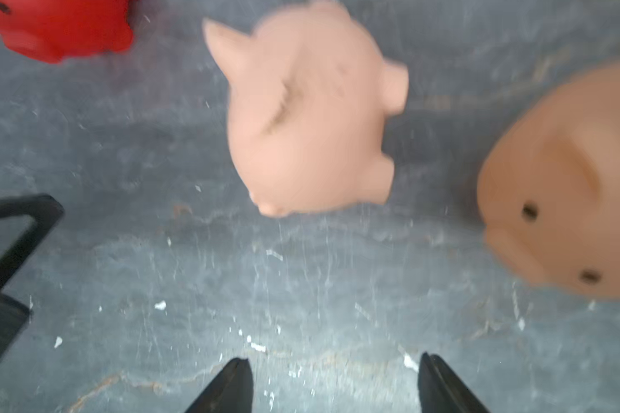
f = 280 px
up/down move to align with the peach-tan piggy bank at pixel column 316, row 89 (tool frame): Up 7.6cm.
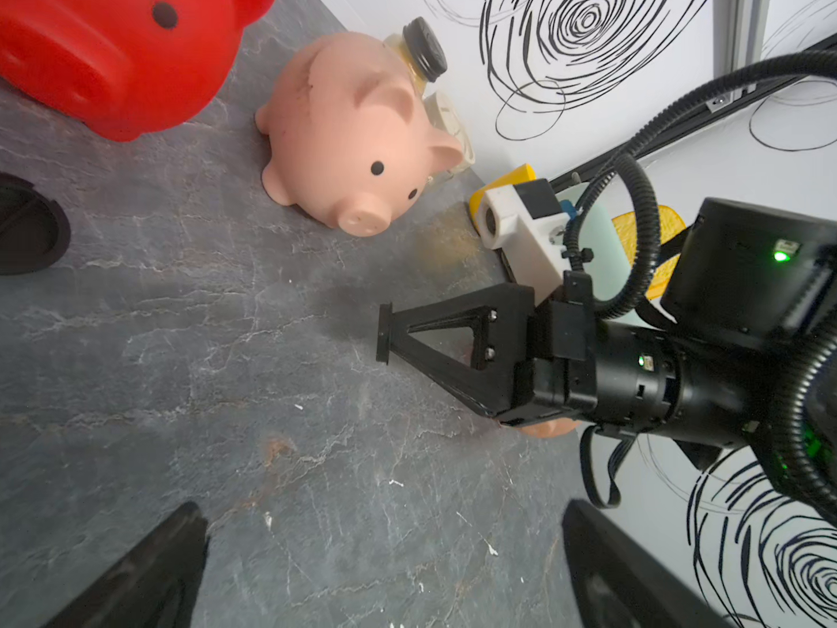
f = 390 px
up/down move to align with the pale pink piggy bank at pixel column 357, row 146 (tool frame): Up 5.6cm.
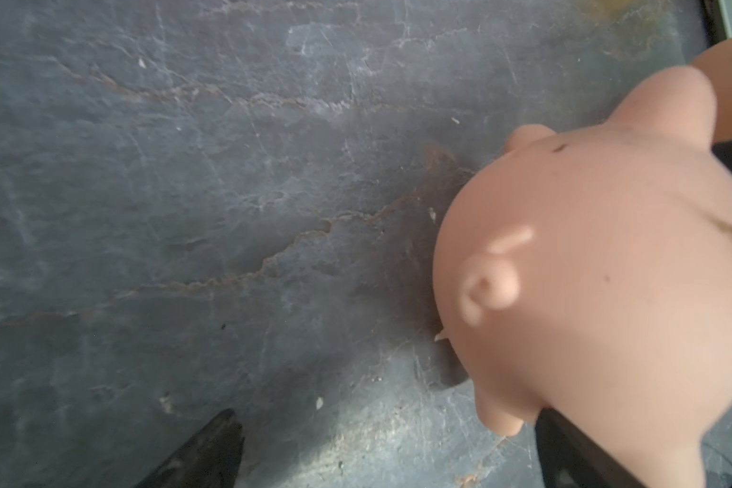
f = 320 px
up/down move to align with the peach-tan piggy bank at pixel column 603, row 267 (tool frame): Up 4.6cm.
